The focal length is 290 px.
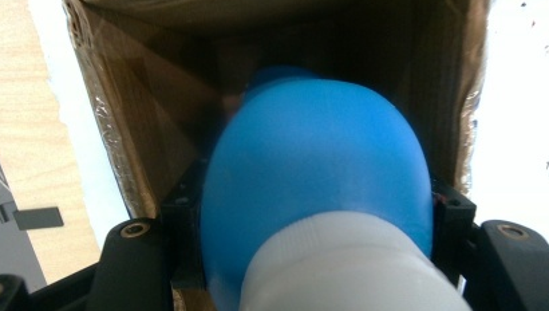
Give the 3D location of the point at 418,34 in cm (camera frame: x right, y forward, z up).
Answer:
(4.6, 9.2, 3.9)

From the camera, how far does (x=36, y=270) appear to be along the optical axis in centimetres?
30.8

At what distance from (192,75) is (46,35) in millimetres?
163

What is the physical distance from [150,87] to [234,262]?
68mm

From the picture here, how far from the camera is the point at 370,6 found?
13.1 centimetres

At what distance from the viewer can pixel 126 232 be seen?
6.7cm

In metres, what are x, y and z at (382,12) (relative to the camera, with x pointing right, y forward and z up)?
(0.044, 0.118, 0.058)

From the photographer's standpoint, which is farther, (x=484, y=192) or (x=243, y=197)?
(x=484, y=192)

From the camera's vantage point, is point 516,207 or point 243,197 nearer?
point 243,197

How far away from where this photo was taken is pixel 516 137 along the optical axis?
24.4 cm

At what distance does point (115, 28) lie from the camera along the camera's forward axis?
0.08 m

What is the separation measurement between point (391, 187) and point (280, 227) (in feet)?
0.09

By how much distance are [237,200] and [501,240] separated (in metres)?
0.06

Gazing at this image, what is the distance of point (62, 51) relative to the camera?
22.9cm

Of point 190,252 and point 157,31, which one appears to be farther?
point 157,31

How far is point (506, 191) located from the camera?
0.843ft

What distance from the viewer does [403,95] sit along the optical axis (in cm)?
10.7

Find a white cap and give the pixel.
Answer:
(352, 268)
